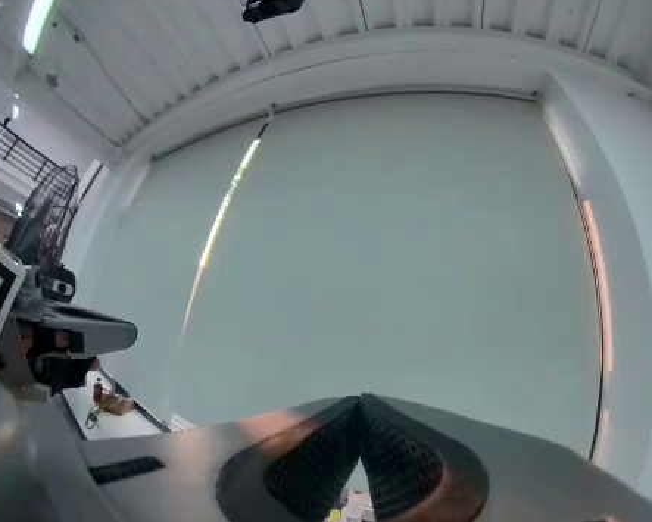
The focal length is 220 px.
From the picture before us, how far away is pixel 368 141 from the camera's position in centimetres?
108.5

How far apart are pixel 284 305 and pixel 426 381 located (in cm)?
57.9

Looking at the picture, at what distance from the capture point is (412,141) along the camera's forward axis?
3.248ft

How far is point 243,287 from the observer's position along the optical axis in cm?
97.0

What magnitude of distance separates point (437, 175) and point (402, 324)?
0.655 metres

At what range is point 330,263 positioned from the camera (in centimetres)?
86.1

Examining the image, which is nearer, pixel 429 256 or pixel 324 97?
pixel 429 256

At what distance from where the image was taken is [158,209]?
5.406 feet

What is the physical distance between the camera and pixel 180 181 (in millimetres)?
1675

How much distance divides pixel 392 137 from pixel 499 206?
63.4 cm

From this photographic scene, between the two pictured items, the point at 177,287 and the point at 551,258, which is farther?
the point at 177,287

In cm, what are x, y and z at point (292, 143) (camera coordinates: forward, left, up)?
(129.9, 21.6, 71.6)

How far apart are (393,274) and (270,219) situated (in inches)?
25.67

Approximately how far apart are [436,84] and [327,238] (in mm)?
1256

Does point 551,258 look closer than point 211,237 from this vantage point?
Yes

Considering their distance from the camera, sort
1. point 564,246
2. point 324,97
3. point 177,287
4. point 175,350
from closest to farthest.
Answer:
1. point 564,246
2. point 175,350
3. point 177,287
4. point 324,97

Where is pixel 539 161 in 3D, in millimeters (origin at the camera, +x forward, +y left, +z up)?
(726, -972, 508)

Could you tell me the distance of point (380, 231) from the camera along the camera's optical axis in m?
0.843

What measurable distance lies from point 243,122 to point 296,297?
1.644 m

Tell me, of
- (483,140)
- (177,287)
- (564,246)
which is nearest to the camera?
(564,246)

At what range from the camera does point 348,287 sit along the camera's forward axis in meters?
0.795

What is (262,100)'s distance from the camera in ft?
5.211

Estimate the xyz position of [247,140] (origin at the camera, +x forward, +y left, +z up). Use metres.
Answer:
(1.516, 0.575, 0.872)
